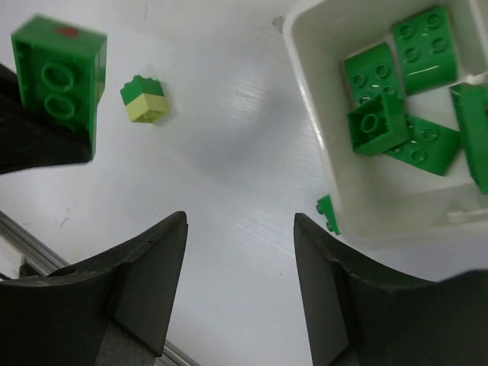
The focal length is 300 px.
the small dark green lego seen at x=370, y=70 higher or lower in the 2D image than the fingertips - higher
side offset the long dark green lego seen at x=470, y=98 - right 12.5 cm
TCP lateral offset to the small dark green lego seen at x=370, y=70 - right 9.0 cm
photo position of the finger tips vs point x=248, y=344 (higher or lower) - higher
